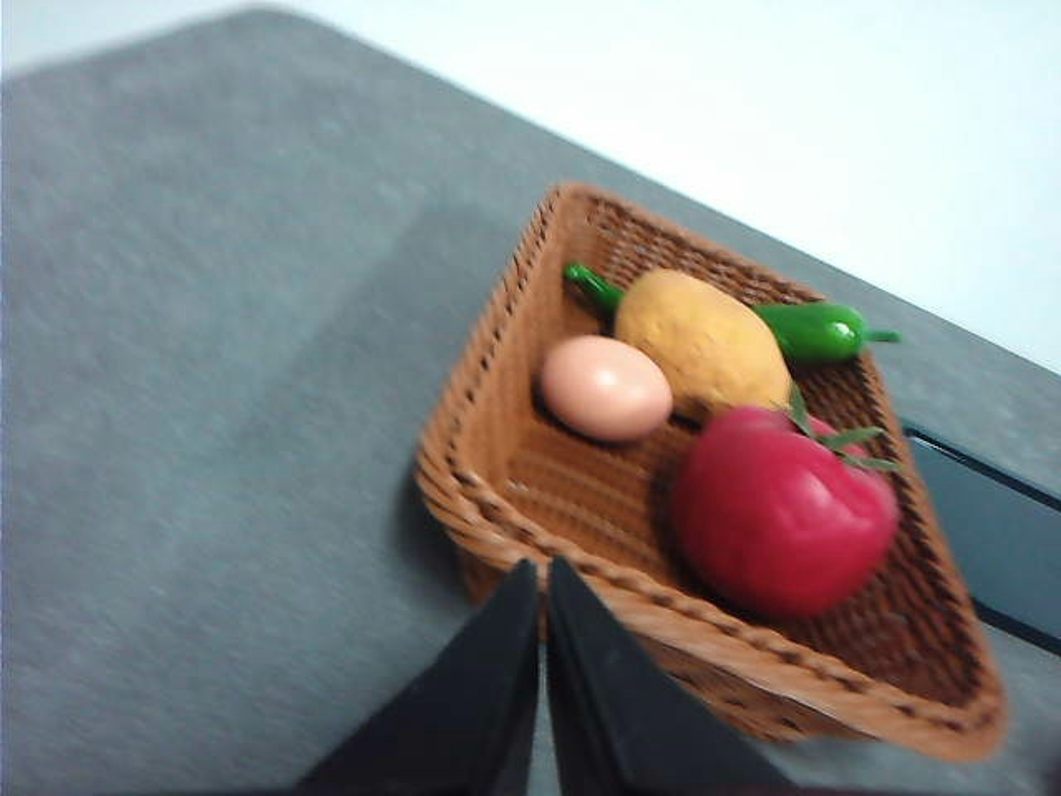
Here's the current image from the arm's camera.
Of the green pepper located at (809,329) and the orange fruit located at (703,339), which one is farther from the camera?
That's the green pepper.
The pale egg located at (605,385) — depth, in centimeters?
Around 31.0 cm.
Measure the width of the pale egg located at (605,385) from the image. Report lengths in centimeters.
4.3 cm wide.
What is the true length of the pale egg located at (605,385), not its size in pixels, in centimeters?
close to 6.1 cm
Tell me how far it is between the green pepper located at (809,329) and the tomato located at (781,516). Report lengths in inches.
Just about 7.0 in.
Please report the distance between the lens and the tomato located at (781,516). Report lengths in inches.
I'd estimate 9.7 in.
